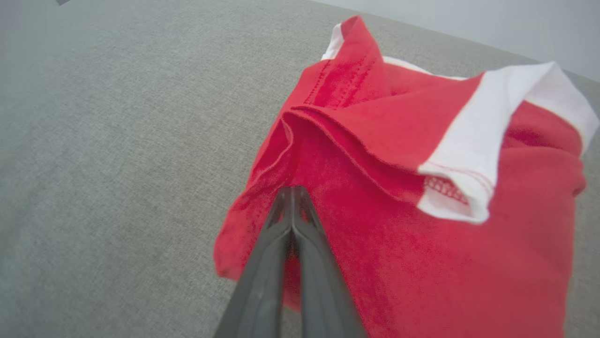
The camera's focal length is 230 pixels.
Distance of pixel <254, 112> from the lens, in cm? 18.2 centimetres
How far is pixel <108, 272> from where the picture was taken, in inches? 5.5 inches
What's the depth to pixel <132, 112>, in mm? 188 millimetres
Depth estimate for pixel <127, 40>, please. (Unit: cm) 23.9 centimetres
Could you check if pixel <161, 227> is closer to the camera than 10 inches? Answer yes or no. yes
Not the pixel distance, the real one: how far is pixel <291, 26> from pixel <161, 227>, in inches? 9.2 inches
